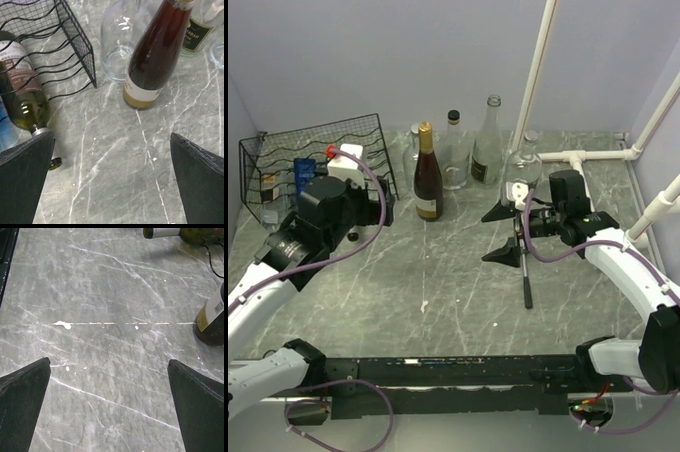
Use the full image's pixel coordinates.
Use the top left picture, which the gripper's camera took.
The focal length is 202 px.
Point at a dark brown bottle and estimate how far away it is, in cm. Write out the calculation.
Position in the image: (153, 60)
Edges: (138, 43), (178, 59)
Apparent size = √((178 − 138)² + (59 − 43)²) = 43 px
Physical size ≈ 6.1 cm
Distance from the camera = focal length × physical size / apparent size = 202 × 6.1 / 43 = 28.7 cm
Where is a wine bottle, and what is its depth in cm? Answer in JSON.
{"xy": [18, 88], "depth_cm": 33.5}
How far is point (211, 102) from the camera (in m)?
0.464
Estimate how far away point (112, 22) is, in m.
0.327
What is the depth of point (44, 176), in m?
0.131
